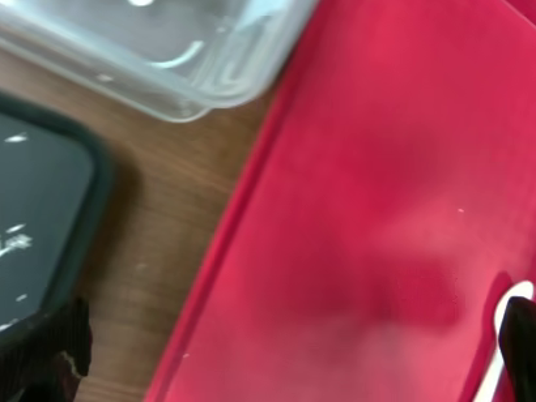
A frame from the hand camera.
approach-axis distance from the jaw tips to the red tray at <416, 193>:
0.199 m
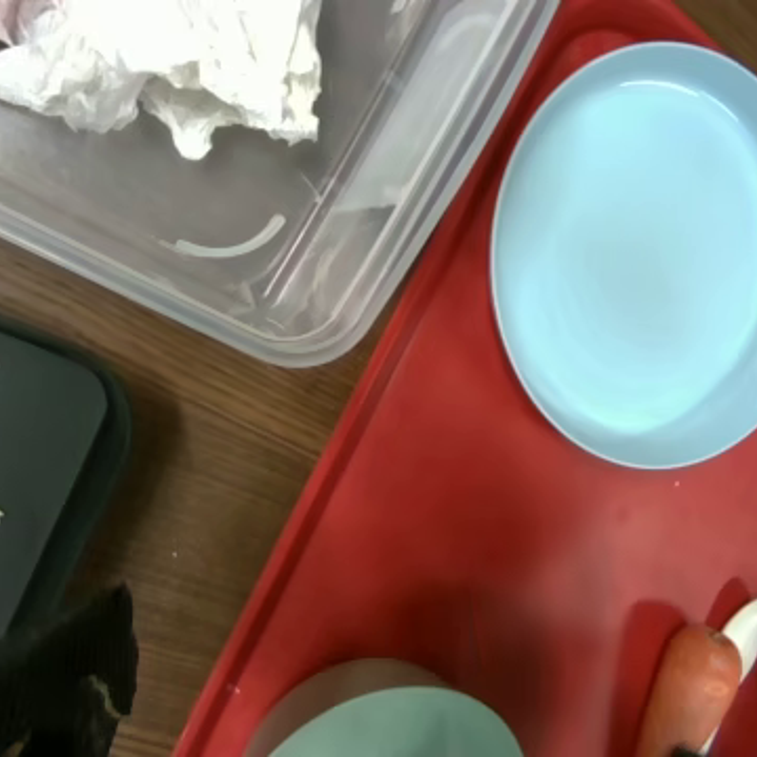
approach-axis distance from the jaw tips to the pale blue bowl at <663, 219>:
0.247 m
